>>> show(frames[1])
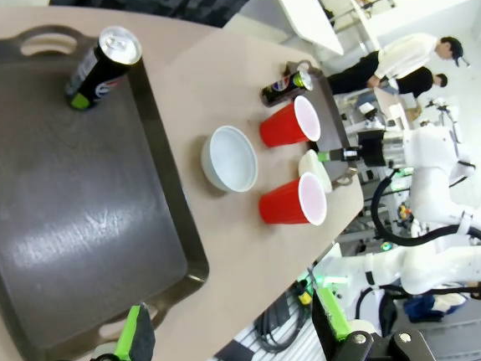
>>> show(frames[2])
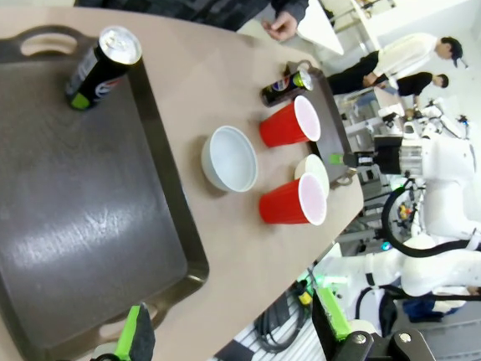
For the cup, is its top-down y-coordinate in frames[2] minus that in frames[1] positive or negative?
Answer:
negative
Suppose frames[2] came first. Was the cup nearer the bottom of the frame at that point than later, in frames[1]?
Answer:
no
